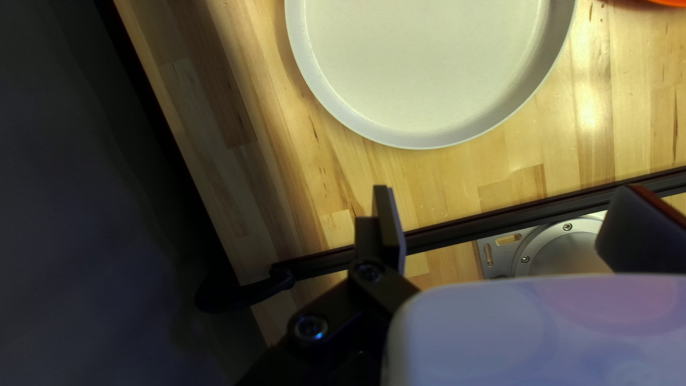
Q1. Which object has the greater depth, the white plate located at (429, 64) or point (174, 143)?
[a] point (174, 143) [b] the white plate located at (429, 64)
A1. a

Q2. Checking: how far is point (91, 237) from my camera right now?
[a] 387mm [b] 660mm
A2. a

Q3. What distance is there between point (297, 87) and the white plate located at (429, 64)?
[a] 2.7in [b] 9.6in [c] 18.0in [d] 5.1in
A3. d

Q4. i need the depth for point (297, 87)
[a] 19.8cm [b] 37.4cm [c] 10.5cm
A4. b

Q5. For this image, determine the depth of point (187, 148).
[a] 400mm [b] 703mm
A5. a

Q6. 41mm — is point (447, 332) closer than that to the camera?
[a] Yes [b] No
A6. b

